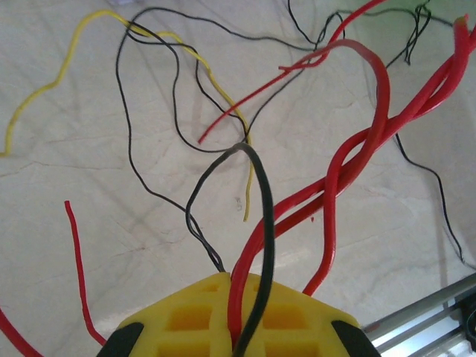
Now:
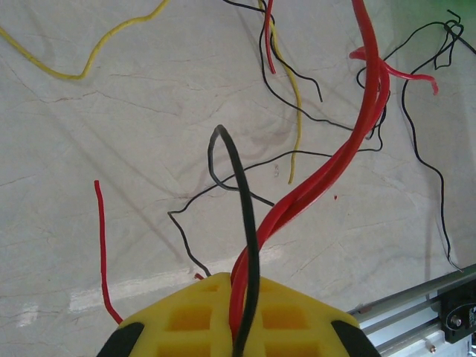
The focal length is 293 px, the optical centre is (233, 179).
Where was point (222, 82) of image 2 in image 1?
[164, 125]
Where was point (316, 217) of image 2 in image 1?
[293, 244]
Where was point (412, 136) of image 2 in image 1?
[395, 137]
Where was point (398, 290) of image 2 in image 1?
[405, 304]
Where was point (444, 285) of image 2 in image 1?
[462, 291]
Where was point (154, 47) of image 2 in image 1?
[86, 107]
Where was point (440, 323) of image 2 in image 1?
[464, 333]
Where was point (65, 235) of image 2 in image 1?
[22, 306]
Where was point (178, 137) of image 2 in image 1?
[125, 190]
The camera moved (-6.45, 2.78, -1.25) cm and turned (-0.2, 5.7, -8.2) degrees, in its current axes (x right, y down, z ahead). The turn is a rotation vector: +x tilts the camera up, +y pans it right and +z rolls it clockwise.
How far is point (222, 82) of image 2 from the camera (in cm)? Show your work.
In image 1: (164, 125)
Lens distortion: small
Without the rotation = (164, 125) rotated by (0.2, -5.7, 8.2) degrees = (141, 111)
Parallax in x = 141 − 222 = -81 px
Pixels from centre = 141 − 233 = -92 px
Depth = (focal length × move right − pixels from centre × move ahead) ÷ parallax = (293 × (-6.45) − (-92) × (-1.25)) ÷ (-81) = (-1889.85 − 115) ÷ (-81) = -2004.85 ÷ (-81) = 24.8 cm
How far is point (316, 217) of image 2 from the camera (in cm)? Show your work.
In image 1: (293, 244)
Lens distortion: small
Without the rotation = (293, 244) rotated by (0.2, -5.7, 8.2) degrees = (254, 248)
Parallax in x = 254 − 316 = -62 px
Pixels from centre = 254 − 233 = 21 px
Depth = (focal length × move right − pixels from centre × move ahead) ÷ parallax = (293 × (-6.45) − 21 × (-1.25)) ÷ (-62) = (-1889.85 − (-26.25)) ÷ (-62) = -1863.6 ÷ (-62) = 30.1 cm
